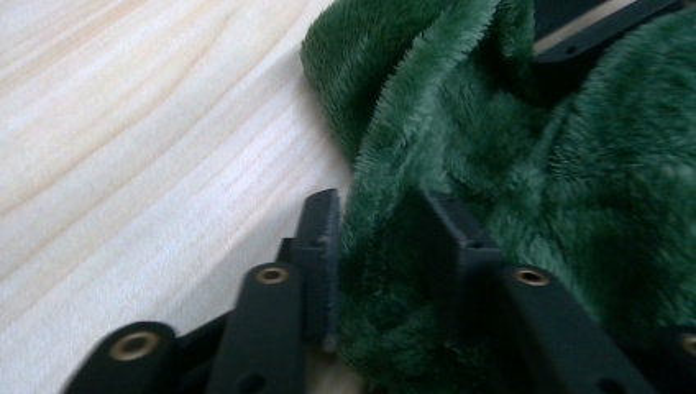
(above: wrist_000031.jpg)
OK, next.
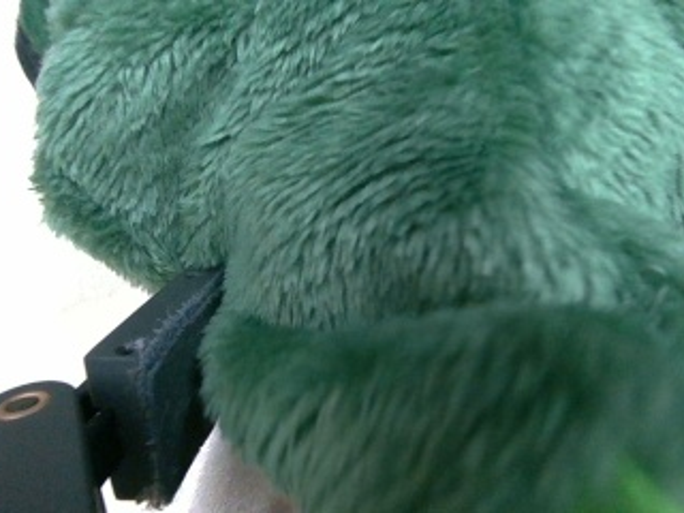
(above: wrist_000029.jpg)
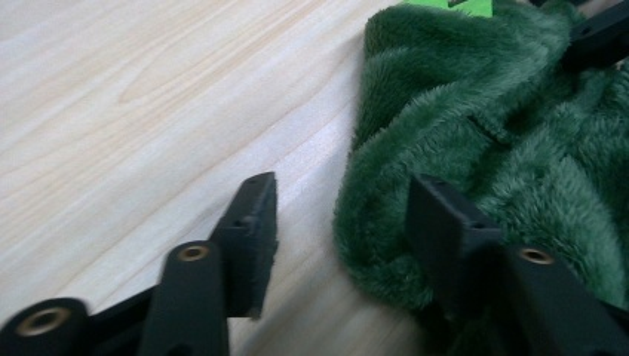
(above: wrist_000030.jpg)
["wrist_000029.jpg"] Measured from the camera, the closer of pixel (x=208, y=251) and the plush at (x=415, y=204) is the plush at (x=415, y=204).
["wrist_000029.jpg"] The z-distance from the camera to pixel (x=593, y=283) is 6.4 centimetres.
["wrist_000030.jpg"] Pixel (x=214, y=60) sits 14.8 centimetres from the camera.
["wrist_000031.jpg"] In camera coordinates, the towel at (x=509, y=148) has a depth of 10.4 centimetres.
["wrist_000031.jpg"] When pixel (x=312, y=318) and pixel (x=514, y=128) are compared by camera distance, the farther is pixel (x=514, y=128).
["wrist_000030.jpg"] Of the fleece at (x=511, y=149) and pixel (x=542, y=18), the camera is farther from pixel (x=542, y=18).
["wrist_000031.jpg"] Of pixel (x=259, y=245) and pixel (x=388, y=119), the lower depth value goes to pixel (x=388, y=119).
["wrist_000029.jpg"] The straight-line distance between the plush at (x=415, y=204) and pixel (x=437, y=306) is 1.6 centimetres.
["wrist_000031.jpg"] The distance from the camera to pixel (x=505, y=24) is 10.6 centimetres.
